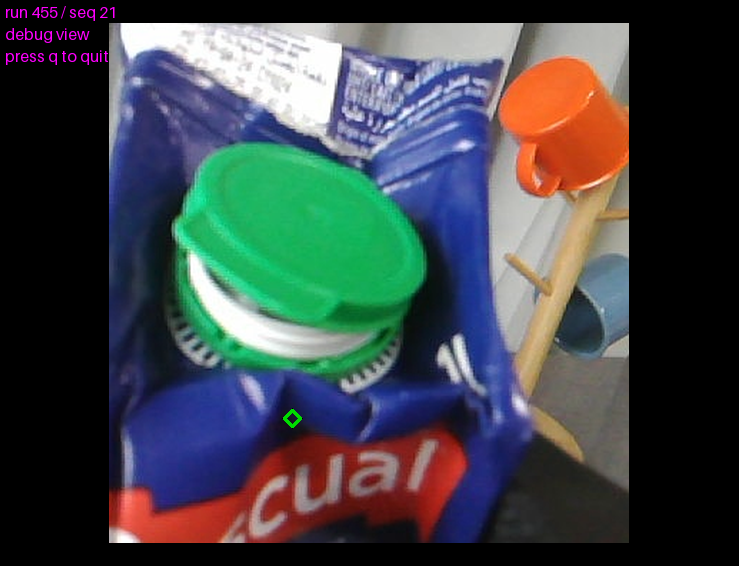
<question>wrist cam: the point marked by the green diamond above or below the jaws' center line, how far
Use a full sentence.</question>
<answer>In the wrist view, the vertical jog that puts the tool tip in line with the point marked by the green diamond is 29mm up.</answer>
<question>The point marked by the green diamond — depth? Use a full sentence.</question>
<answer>From the look of it, the point marked by the green diamond is 71mm from the camera.</answer>
